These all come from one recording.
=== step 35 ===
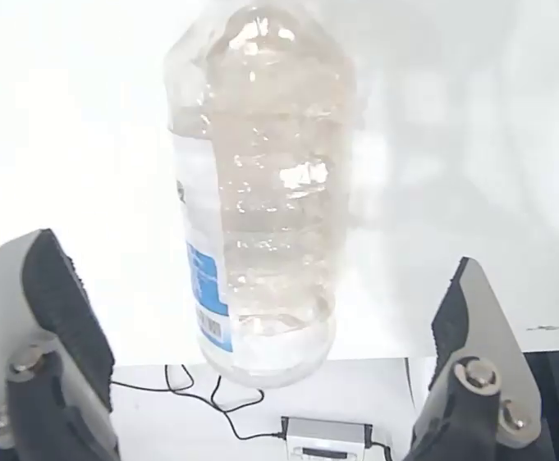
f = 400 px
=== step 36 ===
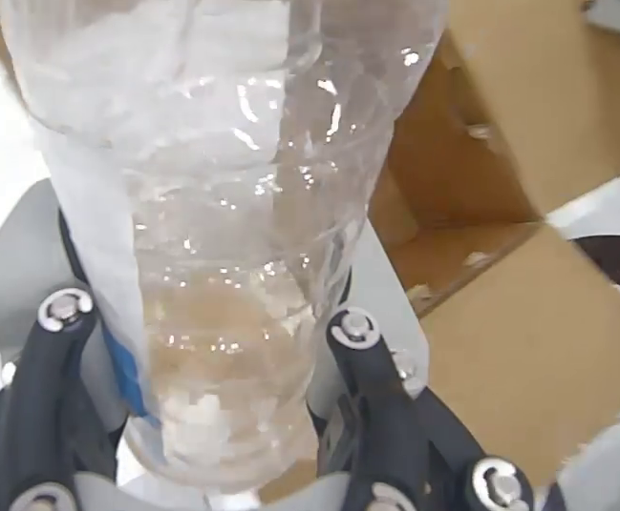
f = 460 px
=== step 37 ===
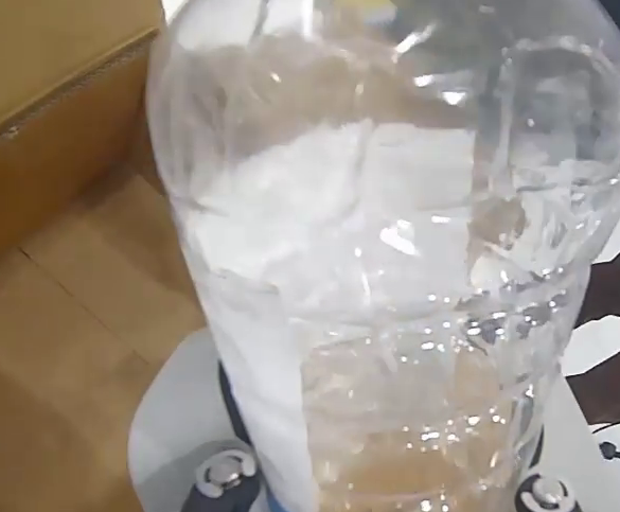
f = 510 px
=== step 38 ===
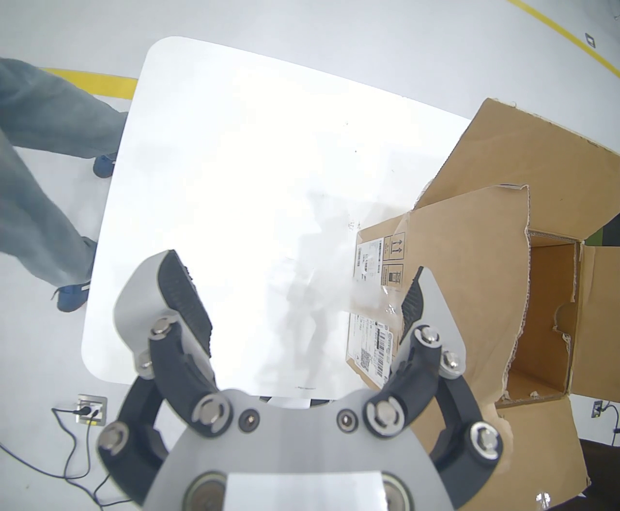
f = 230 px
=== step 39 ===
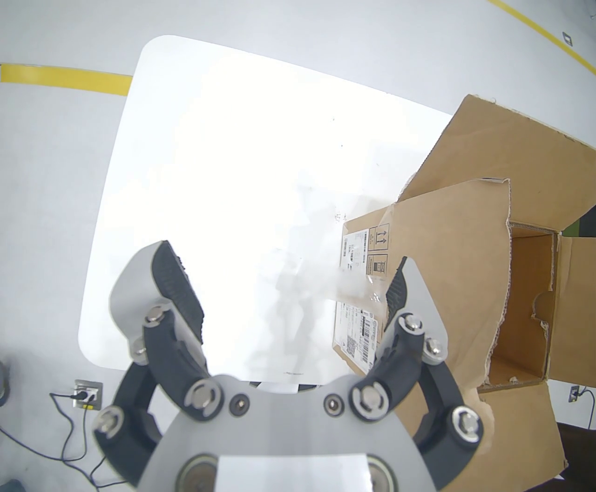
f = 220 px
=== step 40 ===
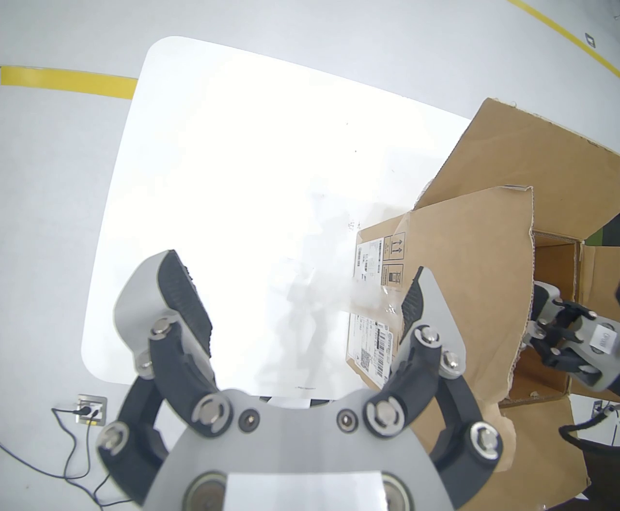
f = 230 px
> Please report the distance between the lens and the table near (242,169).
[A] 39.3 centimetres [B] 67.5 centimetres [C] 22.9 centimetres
A
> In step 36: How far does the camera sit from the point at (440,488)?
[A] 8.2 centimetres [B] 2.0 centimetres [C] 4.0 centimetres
A
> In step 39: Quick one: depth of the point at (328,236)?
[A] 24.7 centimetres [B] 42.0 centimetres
B
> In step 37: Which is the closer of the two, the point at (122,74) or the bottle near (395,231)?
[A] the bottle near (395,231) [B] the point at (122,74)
A
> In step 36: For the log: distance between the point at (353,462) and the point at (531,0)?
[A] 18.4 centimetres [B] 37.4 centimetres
B
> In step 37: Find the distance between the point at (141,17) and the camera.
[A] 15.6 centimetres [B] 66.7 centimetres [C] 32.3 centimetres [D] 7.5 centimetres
C
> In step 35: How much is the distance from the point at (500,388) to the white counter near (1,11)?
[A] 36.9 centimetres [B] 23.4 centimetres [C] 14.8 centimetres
B
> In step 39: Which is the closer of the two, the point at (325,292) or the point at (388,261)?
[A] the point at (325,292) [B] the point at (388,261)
B
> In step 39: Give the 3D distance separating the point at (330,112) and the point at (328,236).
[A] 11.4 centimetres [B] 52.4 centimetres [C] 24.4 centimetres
C
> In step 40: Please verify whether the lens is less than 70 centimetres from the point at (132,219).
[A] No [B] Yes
B
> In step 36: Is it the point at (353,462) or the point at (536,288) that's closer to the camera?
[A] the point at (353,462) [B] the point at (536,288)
A
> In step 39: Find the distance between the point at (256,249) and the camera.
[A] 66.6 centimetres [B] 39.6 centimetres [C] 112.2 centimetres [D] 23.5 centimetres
B
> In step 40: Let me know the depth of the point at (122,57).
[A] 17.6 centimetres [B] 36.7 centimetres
B
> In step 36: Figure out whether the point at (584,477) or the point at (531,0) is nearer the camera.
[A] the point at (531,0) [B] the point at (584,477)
A
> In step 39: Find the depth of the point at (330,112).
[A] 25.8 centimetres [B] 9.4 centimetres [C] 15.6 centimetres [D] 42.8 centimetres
D
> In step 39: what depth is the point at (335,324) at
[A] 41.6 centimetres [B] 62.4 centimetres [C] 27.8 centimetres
A
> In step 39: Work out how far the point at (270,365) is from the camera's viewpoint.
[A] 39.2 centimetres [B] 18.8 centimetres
A
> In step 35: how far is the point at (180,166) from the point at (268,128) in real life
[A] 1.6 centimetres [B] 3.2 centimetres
B
